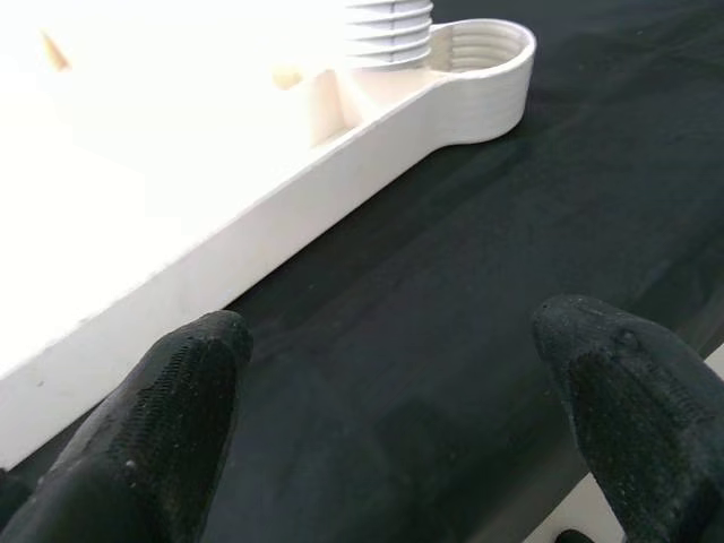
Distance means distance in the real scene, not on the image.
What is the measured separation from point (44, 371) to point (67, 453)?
141 millimetres

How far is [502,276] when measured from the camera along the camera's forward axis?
0.668 feet

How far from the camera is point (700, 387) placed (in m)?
0.062

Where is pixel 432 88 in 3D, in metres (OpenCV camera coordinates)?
(0.033, -0.088, 0.220)

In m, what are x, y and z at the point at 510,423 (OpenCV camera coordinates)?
(0.054, 0.056, 0.168)

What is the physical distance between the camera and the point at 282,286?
0.218 m

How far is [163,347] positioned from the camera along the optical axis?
76 mm

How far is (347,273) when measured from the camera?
0.218m

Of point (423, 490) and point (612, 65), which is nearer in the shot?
point (423, 490)

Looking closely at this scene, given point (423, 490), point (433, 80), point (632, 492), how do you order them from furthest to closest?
point (433, 80), point (423, 490), point (632, 492)

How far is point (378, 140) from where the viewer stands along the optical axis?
0.711 feet

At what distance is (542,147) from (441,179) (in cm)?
6.0

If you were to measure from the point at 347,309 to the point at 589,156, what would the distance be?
0.154m

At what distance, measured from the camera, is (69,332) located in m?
0.173

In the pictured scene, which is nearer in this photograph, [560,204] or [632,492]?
[632,492]

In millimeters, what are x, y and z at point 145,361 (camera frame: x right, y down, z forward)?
(-35, 14, 74)

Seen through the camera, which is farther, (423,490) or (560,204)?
(560,204)

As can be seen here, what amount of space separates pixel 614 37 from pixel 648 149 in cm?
11.7

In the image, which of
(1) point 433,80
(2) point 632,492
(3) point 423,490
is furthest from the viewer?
(1) point 433,80

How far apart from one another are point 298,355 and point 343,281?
4.2 cm

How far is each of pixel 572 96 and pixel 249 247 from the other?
21.3cm

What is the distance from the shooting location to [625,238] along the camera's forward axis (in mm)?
207

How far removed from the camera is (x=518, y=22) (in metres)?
0.330
